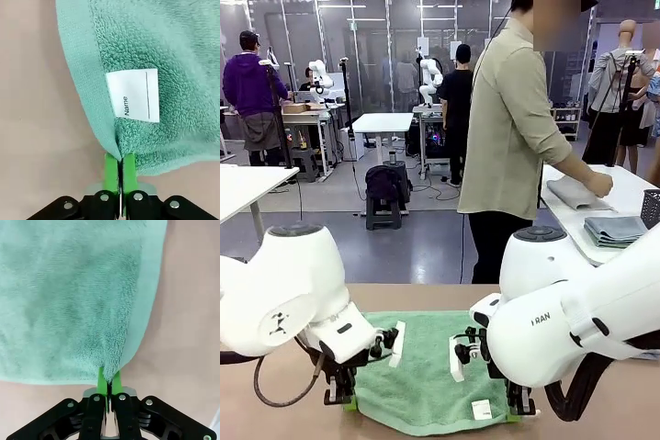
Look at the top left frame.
Measured from the camera, the closer of the white name label at x=133, y=95 and the point at x=173, y=167 is the white name label at x=133, y=95.
The z-distance from the camera to the point at x=203, y=182 is 0.186 m.
In camera coordinates, the towel at x=192, y=53 has a depth of 0.139 m.
